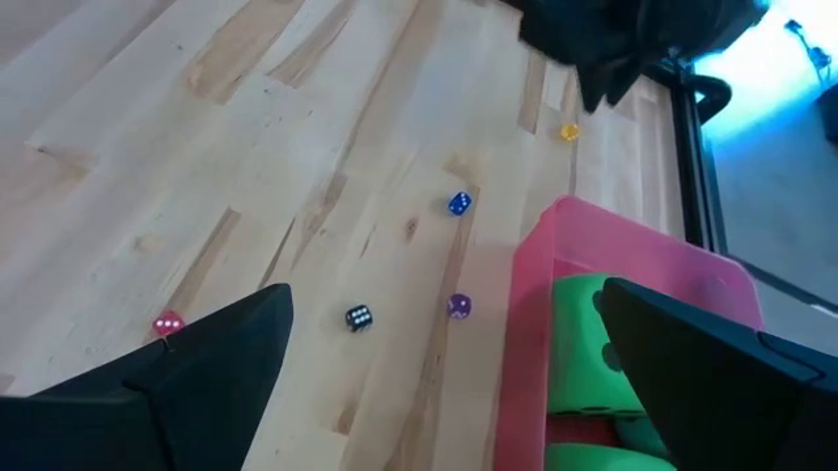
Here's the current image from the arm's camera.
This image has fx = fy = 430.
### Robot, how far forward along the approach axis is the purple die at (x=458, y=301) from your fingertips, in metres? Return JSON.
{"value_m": 0.177}

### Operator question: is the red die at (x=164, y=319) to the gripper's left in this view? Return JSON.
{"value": true}

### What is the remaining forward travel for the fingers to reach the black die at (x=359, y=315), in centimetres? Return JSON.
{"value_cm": 14.6}

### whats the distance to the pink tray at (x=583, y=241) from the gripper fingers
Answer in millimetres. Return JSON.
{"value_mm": 271}

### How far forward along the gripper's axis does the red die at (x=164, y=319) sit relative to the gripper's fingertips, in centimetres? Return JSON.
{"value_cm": 11.7}

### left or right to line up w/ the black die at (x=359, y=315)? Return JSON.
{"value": "left"}

